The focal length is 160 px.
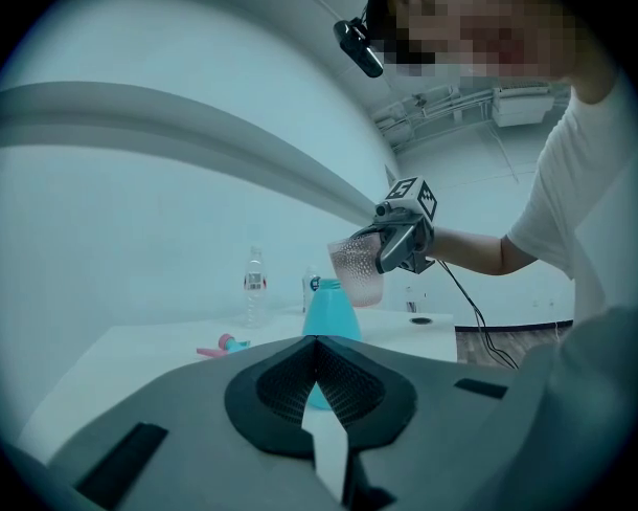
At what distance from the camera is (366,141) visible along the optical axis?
4.695 feet

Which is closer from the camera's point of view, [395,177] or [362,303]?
[362,303]

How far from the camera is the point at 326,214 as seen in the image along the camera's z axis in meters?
1.029

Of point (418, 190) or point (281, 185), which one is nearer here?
point (418, 190)

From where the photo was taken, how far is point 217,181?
20.99 inches

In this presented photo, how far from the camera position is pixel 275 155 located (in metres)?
0.685

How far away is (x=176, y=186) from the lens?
0.418 meters

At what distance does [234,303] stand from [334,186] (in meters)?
0.894

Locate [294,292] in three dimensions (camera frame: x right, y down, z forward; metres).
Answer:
(-0.122, 0.186, 0.766)

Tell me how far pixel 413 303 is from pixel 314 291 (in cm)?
214.3

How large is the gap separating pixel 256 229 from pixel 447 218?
2.553 m

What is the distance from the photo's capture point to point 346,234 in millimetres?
1190

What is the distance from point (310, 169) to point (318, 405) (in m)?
0.941

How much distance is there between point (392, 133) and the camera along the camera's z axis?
2101 mm

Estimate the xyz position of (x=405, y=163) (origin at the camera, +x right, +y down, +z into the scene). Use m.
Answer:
(1.534, -1.630, 2.396)

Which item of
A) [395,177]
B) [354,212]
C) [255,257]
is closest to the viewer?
[255,257]

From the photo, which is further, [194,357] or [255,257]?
[255,257]

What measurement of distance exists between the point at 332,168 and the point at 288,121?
344 millimetres

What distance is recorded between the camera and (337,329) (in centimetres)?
14.8

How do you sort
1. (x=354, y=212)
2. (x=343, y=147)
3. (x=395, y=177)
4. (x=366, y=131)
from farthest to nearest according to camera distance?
(x=395, y=177) → (x=366, y=131) → (x=354, y=212) → (x=343, y=147)

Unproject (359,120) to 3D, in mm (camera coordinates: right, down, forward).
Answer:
(454, -1493, 1424)

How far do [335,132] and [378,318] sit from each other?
1.192 metres

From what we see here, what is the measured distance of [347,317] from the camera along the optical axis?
0.158 metres
